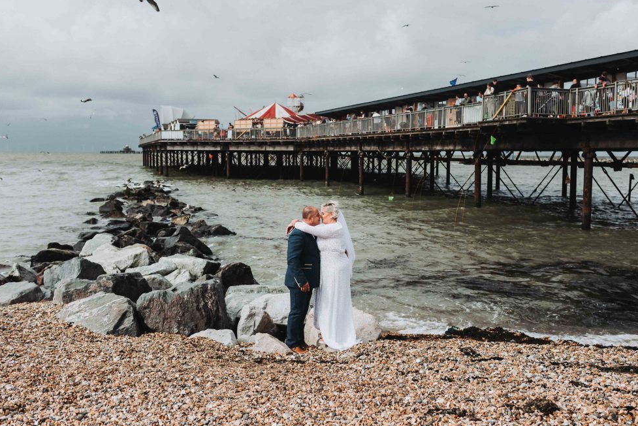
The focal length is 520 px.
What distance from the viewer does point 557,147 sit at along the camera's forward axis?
1995cm

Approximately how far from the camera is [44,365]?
221 inches

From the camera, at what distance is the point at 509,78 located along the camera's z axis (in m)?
30.8

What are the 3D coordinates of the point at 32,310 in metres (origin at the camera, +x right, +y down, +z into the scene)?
(-4.63, 1.57, 8.32)

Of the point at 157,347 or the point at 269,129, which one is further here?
the point at 269,129

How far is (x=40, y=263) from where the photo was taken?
14.1 m

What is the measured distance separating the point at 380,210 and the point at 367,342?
20.3 meters

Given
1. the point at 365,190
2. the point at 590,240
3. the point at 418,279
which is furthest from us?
the point at 365,190

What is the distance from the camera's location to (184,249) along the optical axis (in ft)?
50.5

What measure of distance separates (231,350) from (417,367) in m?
2.41

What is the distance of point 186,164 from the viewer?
236ft

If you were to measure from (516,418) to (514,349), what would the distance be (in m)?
2.55

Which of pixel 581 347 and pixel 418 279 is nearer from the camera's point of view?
pixel 581 347

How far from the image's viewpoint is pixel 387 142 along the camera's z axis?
33.5 meters

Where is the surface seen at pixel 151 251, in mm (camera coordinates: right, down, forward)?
(-4976, 1151, 15249)

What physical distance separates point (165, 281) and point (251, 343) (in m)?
3.83

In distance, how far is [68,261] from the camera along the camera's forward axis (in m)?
11.4

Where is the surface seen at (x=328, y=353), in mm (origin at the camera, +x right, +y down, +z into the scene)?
(125, 1801, 6610)

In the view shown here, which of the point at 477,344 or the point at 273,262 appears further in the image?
the point at 273,262

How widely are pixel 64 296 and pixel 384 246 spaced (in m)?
10.6

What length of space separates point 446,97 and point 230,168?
89.5ft

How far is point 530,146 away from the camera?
20930 mm

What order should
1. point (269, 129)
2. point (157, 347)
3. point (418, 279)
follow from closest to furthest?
1. point (157, 347)
2. point (418, 279)
3. point (269, 129)
